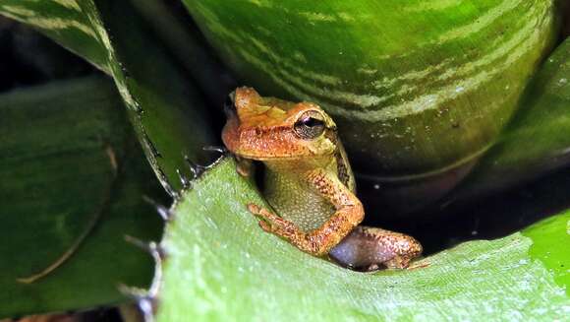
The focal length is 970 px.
Going by depth from the camera, is point (x=115, y=113) the nearer one relative to point (x=421, y=2)?
(A) No (B) Yes
=> A
Estimate how far from the lens point (x=112, y=190) is.
(A) 113 millimeters (B) 161 millimeters
=> A
Any idea how far the frog at (x=307, y=181) is from point (x=421, y=2)?
(A) 65 millimeters (B) 41 millimeters
=> B
Q: distance between point (x=112, y=190) and point (x=115, y=113) (millimetres)?
=> 9 millimeters
How far back from the lens is the frog at (x=307, y=181)?
(A) 88 millimeters (B) 127 millimeters (C) 183 millimeters
=> B
